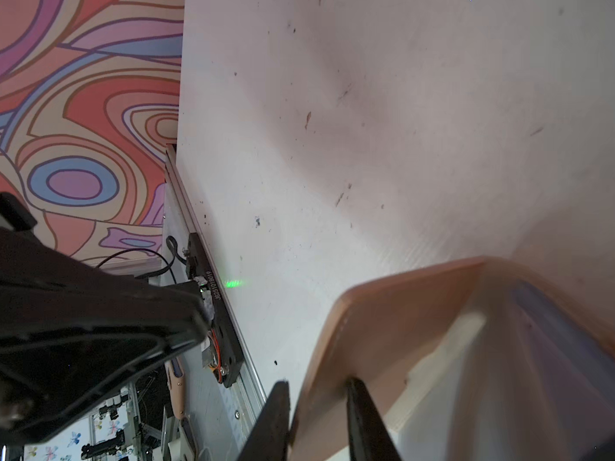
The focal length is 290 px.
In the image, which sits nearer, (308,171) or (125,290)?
(125,290)

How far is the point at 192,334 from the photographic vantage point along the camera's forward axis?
10.6 cm

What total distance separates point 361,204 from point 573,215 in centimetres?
8.9

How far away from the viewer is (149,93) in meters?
0.497

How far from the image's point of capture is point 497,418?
0.350 ft

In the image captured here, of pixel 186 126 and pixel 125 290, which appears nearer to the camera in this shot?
pixel 125 290

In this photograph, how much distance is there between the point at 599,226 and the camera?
0.079 metres

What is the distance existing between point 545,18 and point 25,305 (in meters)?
0.176

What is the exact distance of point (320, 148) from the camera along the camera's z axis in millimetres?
180

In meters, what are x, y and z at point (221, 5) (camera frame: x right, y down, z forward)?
(-0.083, -0.207, 0.291)

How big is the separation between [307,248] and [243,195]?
0.112m

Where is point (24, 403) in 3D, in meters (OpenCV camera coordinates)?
(-0.101, 0.058, 0.109)

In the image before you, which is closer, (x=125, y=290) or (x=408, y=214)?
(x=125, y=290)

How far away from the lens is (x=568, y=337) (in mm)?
86

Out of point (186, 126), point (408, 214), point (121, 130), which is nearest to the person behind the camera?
point (408, 214)

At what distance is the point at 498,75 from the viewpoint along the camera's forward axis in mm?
96

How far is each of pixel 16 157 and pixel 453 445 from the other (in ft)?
2.138

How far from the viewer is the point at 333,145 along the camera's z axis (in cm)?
17.0

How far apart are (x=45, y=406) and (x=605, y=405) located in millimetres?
187

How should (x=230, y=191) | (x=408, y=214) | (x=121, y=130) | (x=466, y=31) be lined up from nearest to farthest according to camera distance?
(x=466, y=31)
(x=408, y=214)
(x=230, y=191)
(x=121, y=130)

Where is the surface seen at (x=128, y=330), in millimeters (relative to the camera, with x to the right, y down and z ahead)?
(-61, 32, 103)

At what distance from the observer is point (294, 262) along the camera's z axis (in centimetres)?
21.8

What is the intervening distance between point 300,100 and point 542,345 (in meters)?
0.174
